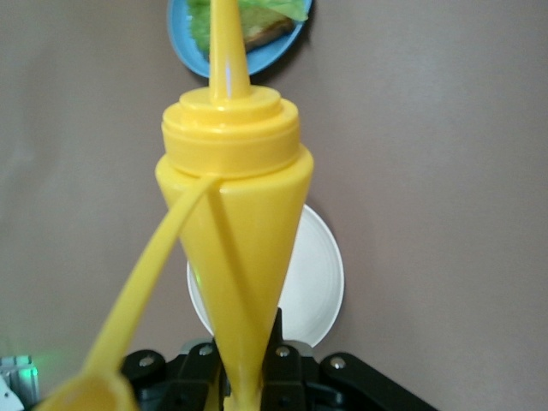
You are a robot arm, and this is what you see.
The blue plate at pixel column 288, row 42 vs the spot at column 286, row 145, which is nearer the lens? the spot at column 286, row 145
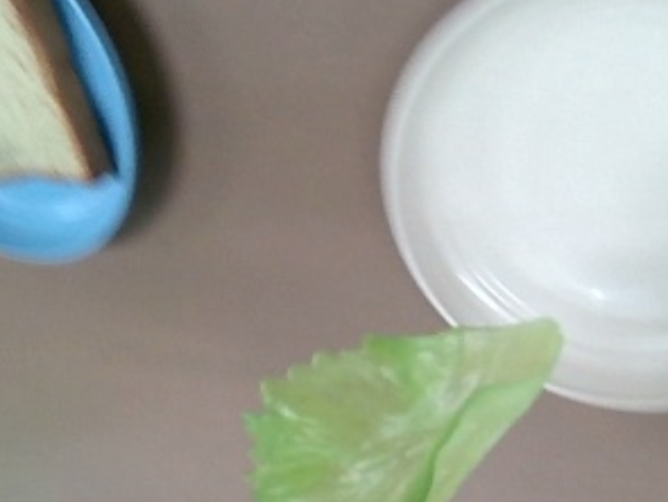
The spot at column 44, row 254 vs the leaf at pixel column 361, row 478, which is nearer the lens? the leaf at pixel column 361, row 478
